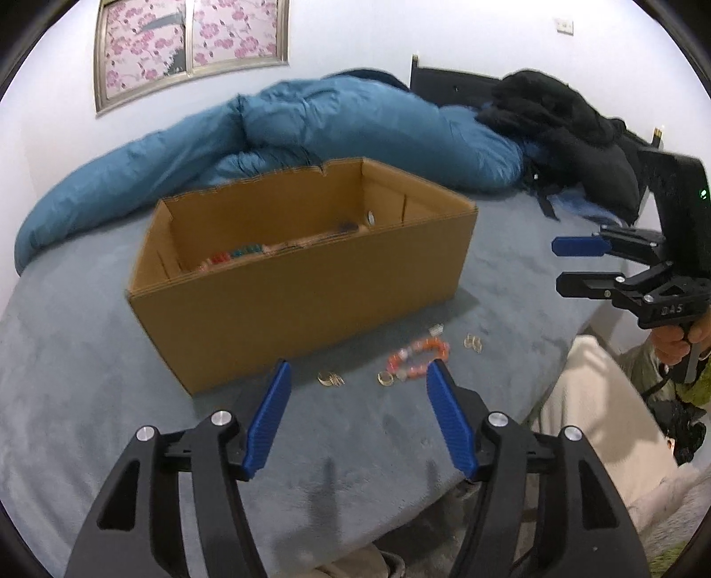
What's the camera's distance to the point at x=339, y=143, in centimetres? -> 48.1
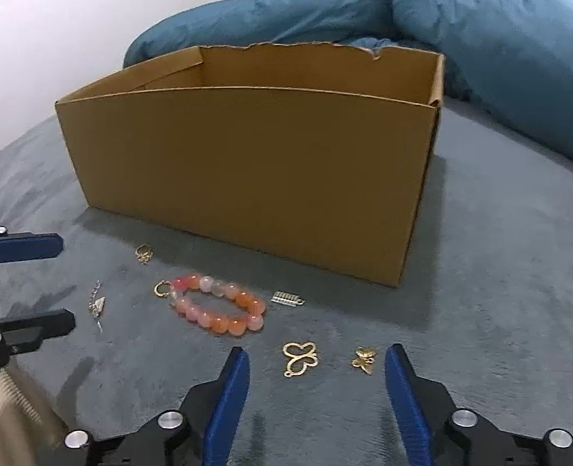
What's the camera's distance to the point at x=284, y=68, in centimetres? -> 32.4
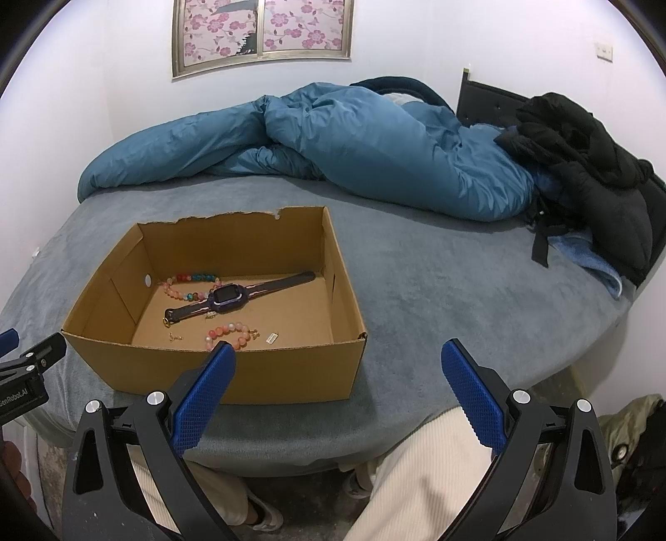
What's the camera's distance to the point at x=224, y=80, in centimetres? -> 122.2
